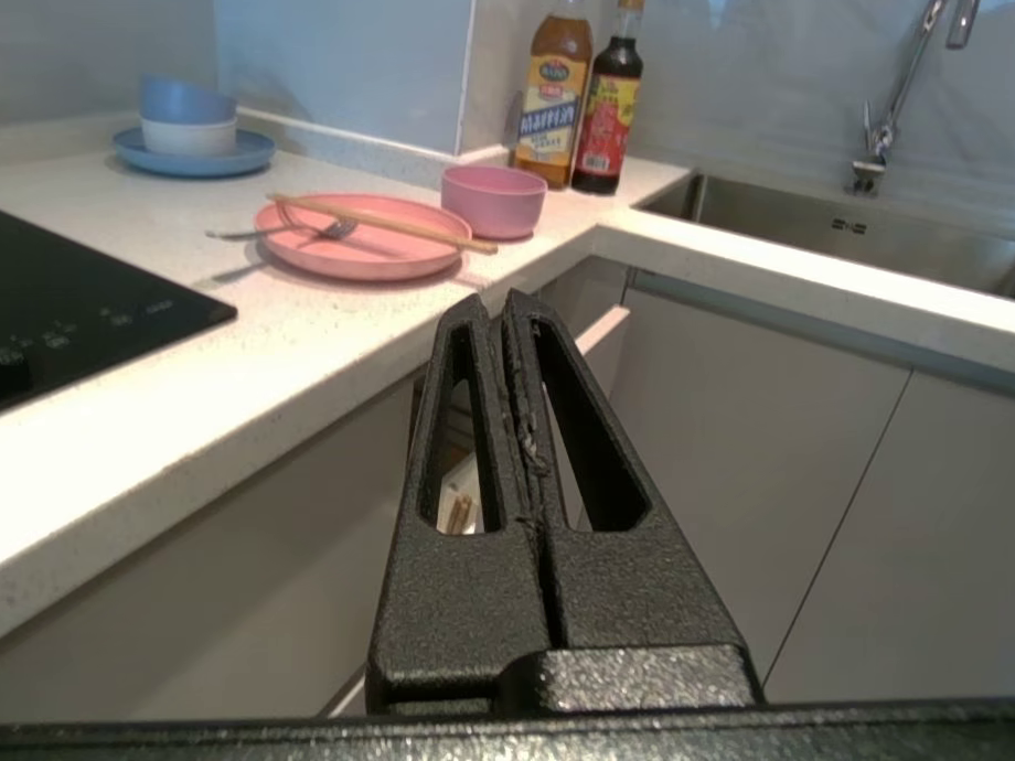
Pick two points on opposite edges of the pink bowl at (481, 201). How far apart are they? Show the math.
True span ≈ 10.6 cm
Endpoints: (441, 196), (542, 209)
Span in the image = √((542 - 441)² + (209 - 196)²) = 102 px
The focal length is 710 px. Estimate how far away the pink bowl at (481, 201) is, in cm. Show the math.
Depth = focal length × true span / span in the image = 710 × 10.6 / 102 = 73.8 cm
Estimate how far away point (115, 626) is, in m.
0.418
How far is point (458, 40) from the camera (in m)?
0.829
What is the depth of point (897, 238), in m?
1.108
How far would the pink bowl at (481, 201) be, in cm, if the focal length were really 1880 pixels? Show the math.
Depth = focal length × true span / span in the image = 1880 × 10.6 / 102 = 195.4 cm
